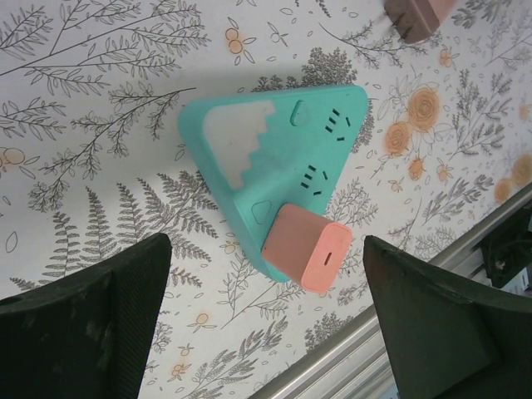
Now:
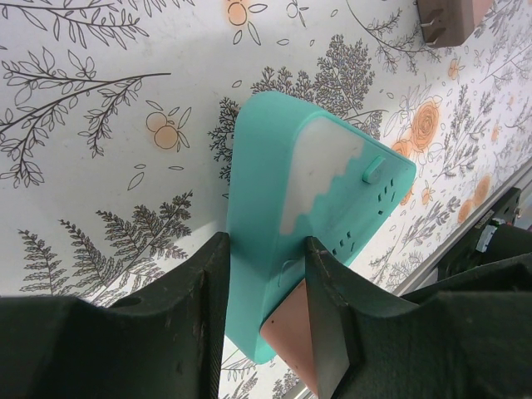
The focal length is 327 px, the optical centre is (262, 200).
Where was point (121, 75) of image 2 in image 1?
[167, 91]
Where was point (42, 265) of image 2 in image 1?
[128, 205]
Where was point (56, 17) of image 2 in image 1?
[132, 66]
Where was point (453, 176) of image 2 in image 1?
[474, 154]
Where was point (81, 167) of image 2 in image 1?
[147, 146]
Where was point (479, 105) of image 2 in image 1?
[490, 86]
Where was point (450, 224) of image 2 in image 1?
[486, 203]
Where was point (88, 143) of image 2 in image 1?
[150, 132]
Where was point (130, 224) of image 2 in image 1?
[177, 183]
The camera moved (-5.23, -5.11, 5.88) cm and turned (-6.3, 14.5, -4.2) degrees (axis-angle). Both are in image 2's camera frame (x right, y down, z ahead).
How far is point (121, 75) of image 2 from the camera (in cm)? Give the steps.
Same point in image 1: (167, 91)
Lens distortion: small
Corrected for the turn = (167, 91) rotated by (6.3, -14.5, 4.2) degrees = (72, 22)
Parallax in y = 22 - 75 = -53 px
Pixels from centre = 22 - 200 = -178 px
Depth = (focal length * move down - pixels from centre * move ahead) / parallax = (327 * (-5.11) - (-178) * 5.88) / (-53) = (-1670.97 - (-1046.64)) / (-53) = -624.33 / (-53) = 11.8 cm
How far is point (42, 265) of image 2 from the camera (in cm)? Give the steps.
Same point in image 1: (128, 205)
Lens distortion: small
Corrected for the turn = (128, 205) rotated by (6.3, -14.5, 4.2) degrees = (18, 152)
Parallax in y = 152 - 265 = -113 px
Pixels from centre = 152 - 200 = -48 px
Depth = (focal length * move down - pixels from centre * move ahead) / parallax = (327 * (-5.11) - (-48) * 5.88) / (-113) = (-1670.97 - (-282.24)) / (-113) = -1388.73 / (-113) = 12.3 cm
